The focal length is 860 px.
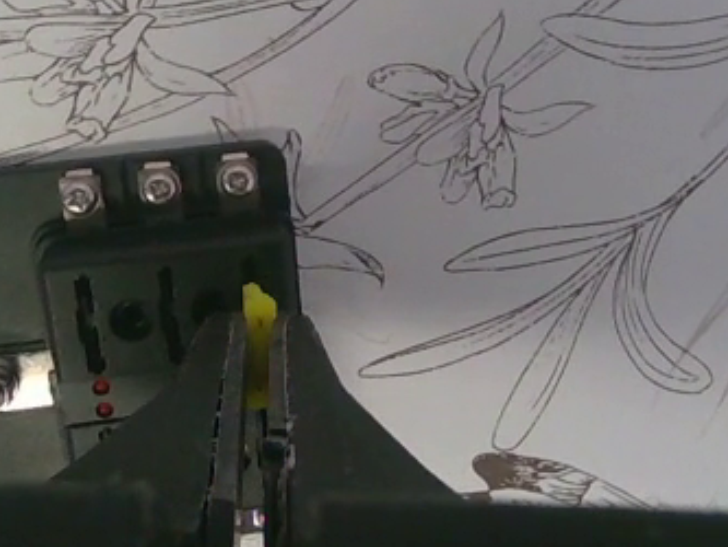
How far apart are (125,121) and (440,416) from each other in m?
0.10

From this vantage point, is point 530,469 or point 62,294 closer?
point 62,294

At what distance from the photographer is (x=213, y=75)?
0.544 feet

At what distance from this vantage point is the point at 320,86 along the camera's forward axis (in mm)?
171

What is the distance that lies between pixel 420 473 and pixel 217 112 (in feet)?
0.34

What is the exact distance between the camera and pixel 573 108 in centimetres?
18.3

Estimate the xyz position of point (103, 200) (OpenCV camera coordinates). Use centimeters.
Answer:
(-5.0, -1.4, 16.1)

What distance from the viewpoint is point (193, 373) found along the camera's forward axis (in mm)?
110

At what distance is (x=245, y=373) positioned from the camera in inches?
4.42

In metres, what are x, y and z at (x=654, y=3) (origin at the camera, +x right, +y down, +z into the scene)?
(0.059, -0.056, 0.181)

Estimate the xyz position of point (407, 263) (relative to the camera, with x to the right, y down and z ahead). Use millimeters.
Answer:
(9, -2, 185)

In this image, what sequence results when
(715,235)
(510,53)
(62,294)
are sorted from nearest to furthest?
(62,294) < (510,53) < (715,235)

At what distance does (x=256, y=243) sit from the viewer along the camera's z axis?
0.16 meters

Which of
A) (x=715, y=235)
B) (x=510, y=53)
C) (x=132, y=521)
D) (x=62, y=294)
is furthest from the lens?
(x=715, y=235)

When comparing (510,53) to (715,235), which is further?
(715,235)

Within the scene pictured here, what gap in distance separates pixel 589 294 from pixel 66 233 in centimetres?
11.3

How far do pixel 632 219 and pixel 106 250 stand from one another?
0.369 ft

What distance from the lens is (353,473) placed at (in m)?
0.08

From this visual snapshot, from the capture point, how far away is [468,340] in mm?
193

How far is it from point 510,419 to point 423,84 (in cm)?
7.8

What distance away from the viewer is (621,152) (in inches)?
7.41

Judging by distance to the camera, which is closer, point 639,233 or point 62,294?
point 62,294

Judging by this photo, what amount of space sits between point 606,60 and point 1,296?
5.20 inches
